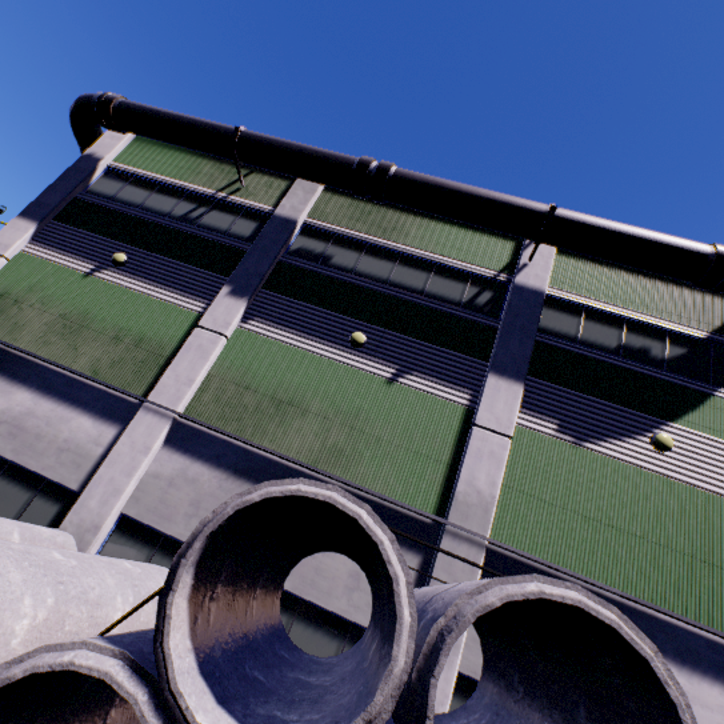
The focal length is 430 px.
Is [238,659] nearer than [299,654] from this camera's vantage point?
Yes

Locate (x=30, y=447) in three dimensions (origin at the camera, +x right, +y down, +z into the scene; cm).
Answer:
(-833, 213, 1041)

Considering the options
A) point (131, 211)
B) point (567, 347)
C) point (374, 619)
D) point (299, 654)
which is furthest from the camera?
point (131, 211)

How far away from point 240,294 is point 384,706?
1112 centimetres

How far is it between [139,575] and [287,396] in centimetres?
519

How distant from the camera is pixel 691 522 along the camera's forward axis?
987 centimetres

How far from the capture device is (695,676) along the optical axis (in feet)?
27.8

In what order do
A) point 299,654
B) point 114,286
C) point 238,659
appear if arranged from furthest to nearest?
point 114,286 → point 299,654 → point 238,659

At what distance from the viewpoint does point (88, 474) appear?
1012 centimetres

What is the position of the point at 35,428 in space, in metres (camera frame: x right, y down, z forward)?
(-8.37, 1.70, 10.64)

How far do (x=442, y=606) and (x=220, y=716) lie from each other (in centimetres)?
195

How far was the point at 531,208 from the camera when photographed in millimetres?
12227

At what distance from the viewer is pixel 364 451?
10515 mm

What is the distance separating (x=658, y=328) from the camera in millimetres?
12508

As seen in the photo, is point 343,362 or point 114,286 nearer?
point 343,362

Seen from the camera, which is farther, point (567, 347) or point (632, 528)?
point (567, 347)

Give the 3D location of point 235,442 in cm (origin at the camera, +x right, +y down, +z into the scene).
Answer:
(-319, 200, 1057)

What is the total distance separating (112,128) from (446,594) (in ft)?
58.7

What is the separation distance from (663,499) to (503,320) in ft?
18.7

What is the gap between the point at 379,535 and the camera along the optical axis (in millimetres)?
3560

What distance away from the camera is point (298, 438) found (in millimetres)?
10651

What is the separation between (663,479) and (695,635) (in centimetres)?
316

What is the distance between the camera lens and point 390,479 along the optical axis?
1020cm
